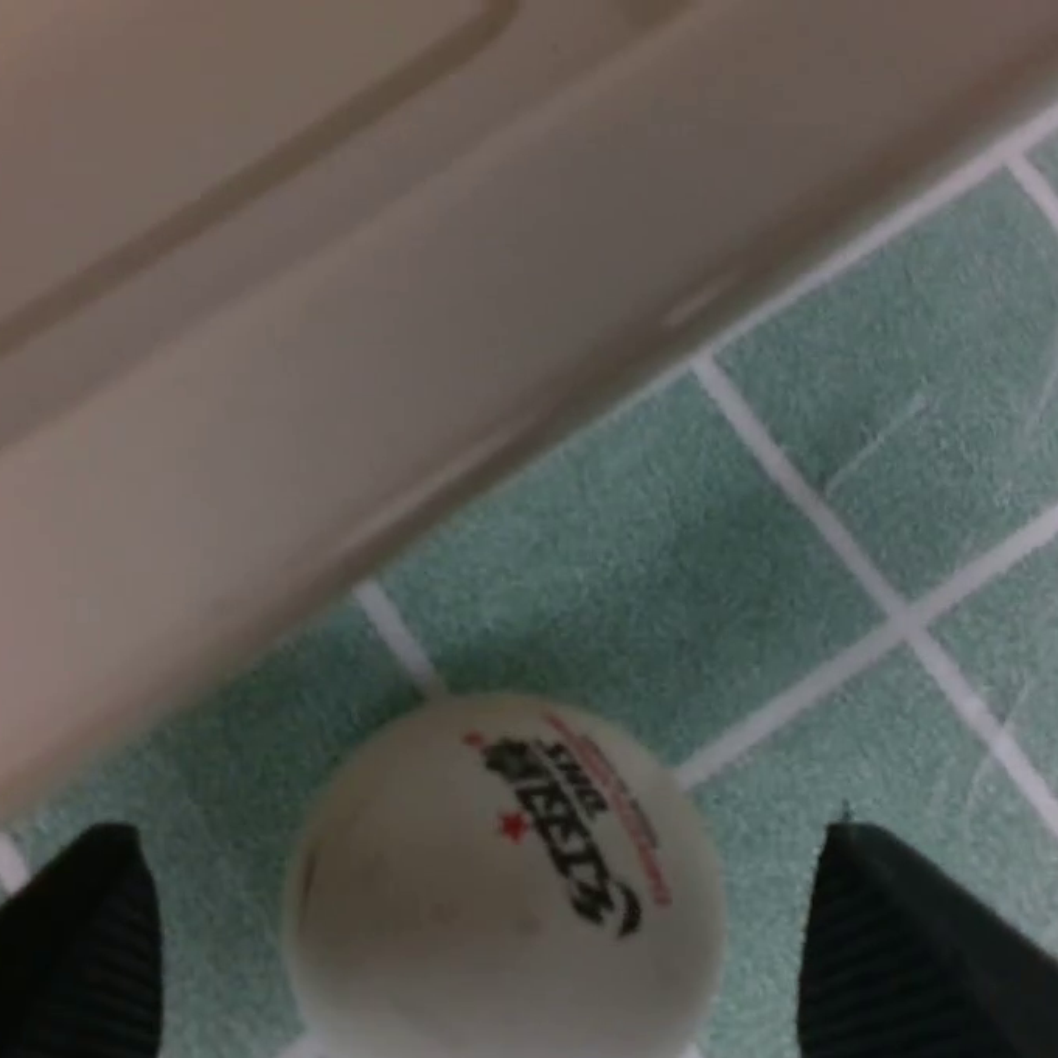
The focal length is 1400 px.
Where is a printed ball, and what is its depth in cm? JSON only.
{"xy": [508, 908], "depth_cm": 11.2}
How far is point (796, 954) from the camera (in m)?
0.147
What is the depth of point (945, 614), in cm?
15.9
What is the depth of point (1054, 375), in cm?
16.8
